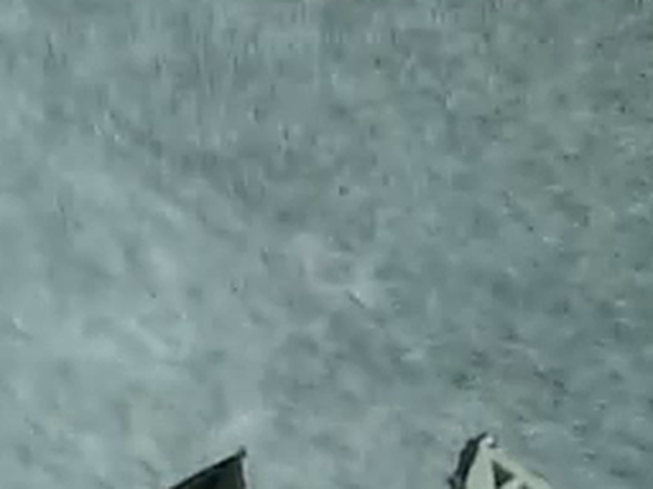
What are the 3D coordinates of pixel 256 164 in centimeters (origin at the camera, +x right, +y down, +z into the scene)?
(-1.1, -1.3, 18.9)

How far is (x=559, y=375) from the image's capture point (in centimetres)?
19.6

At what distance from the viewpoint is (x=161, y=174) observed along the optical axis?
188 millimetres

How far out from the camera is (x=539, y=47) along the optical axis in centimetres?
18.7

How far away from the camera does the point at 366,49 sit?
186 mm

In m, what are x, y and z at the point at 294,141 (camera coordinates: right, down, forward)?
(-0.005, -0.017, 0.188)

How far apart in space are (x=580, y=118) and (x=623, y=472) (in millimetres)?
62

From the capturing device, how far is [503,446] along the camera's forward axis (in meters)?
0.198

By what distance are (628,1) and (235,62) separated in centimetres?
6.2

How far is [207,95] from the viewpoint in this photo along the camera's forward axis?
7.34 inches

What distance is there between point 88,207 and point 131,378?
0.030 metres

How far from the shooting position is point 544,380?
0.196 m

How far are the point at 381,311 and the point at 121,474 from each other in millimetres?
53

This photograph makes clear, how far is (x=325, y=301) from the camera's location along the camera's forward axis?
193 mm

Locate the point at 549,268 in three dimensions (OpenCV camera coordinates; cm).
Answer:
(3.7, 0.4, 19.3)

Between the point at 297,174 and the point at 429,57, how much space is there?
28mm

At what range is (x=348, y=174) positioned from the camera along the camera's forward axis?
18.9cm
